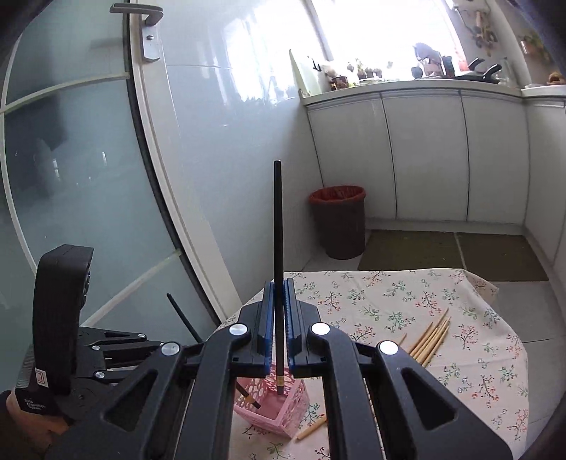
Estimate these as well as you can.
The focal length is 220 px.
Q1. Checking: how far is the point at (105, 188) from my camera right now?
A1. 0.260 m.

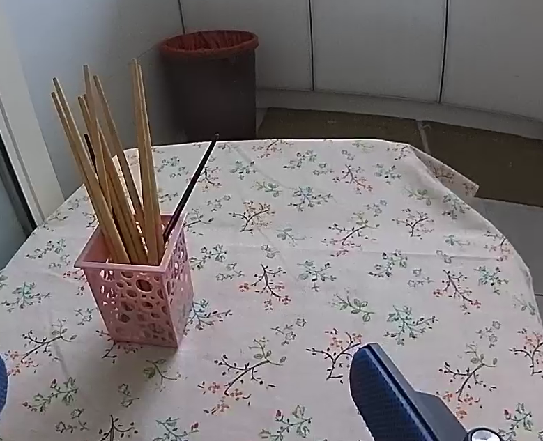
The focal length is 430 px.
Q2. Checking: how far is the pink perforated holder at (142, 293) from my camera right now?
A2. 0.330 m.

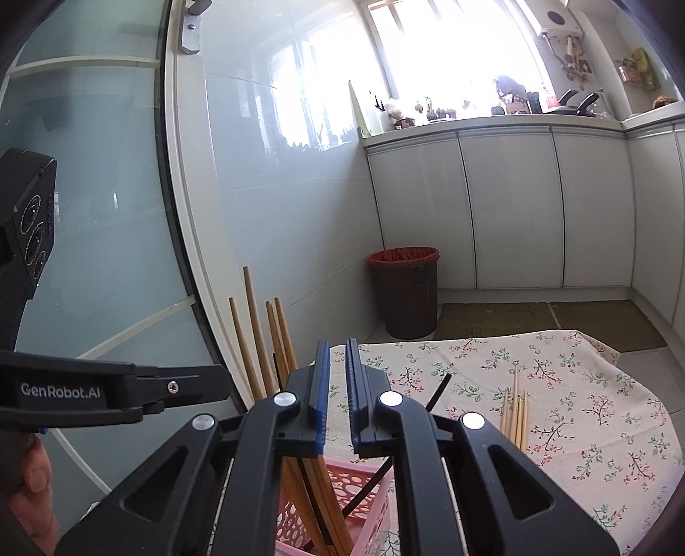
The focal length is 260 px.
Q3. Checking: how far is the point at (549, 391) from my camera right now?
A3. 0.234 m.

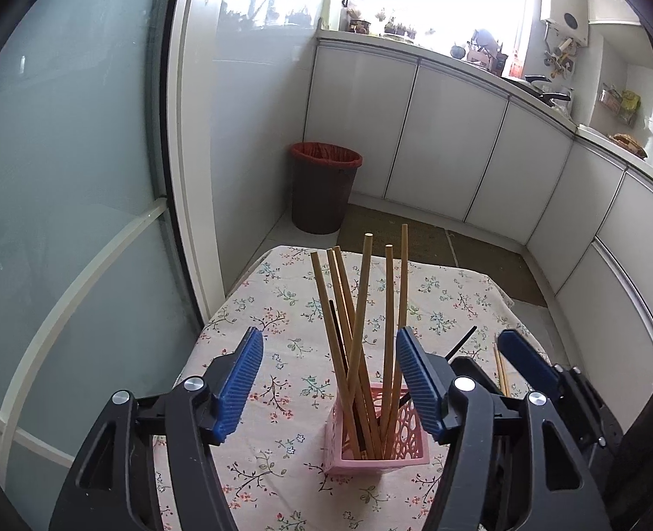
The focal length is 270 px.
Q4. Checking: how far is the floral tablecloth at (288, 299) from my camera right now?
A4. 0.404 m.

